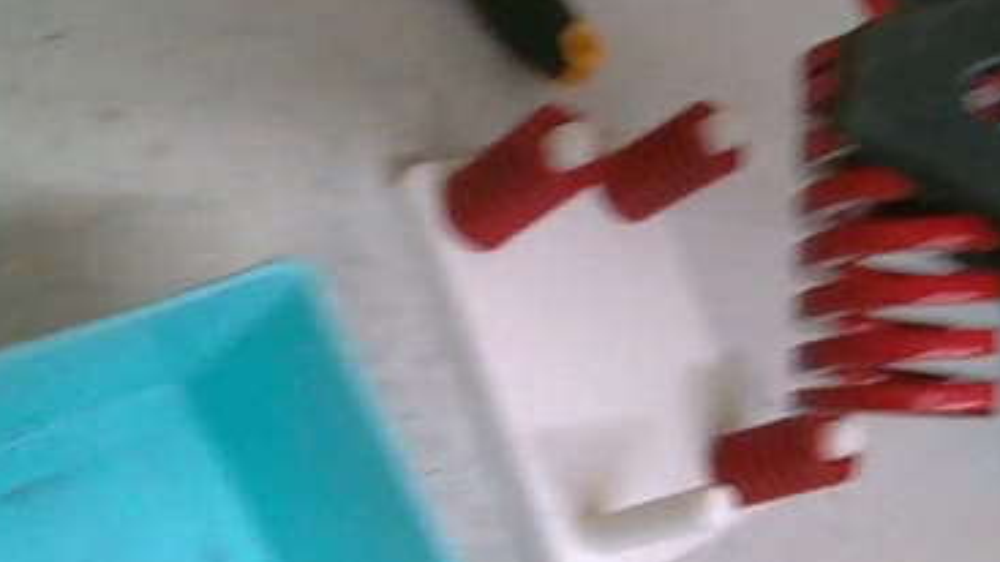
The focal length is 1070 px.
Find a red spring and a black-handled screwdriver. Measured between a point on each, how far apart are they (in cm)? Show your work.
Red spring: at (813, 451), depth ≈ 38.7 cm
Black-handled screwdriver: at (521, 6), depth ≈ 41.0 cm
Offset across the image ≈ 20.1 cm
Depth offset = 41.0 - 38.7 = 2.3 cm
Straight-line distance = √(offset across the image² + depth offset²) = √(20.1² + 2.3²) = 20.2 cm
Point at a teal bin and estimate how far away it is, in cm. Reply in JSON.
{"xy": [115, 514], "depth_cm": 27.4}
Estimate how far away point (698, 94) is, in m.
0.51
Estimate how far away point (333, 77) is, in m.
0.37
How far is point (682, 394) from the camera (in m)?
0.42
